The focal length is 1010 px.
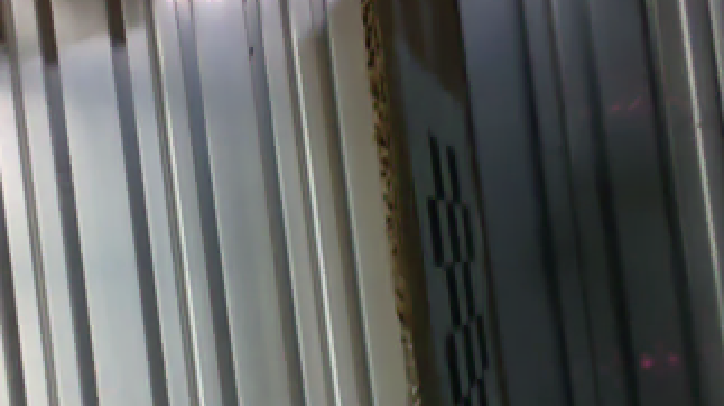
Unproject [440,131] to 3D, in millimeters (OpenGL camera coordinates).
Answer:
(37, 34, -486)

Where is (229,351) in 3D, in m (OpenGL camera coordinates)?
(-0.078, -0.087, -0.587)

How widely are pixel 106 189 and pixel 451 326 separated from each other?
249 millimetres

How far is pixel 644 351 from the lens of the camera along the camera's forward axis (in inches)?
24.49

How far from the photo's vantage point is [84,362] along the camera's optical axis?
1.887 feet

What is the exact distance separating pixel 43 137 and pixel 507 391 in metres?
0.31

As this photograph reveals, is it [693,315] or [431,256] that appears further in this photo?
[693,315]

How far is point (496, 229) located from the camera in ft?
2.02

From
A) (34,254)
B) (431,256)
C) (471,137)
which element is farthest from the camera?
(471,137)

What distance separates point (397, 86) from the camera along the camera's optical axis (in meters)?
0.37

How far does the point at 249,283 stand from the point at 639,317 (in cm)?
23.8

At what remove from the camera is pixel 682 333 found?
0.63m

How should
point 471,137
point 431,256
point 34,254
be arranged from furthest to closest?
point 471,137, point 34,254, point 431,256

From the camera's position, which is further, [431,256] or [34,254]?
[34,254]

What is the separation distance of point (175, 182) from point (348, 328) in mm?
133

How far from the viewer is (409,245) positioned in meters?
0.35

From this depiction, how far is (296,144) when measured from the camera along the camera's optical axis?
60.1cm

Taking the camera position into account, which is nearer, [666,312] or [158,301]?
[158,301]

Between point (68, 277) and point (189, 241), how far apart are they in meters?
0.07

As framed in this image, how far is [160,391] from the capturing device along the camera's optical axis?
58.0cm

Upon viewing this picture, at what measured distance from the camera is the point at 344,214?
0.60 meters

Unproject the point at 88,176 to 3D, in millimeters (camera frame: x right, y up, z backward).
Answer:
(-159, 16, -583)

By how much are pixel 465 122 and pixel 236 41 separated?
143mm
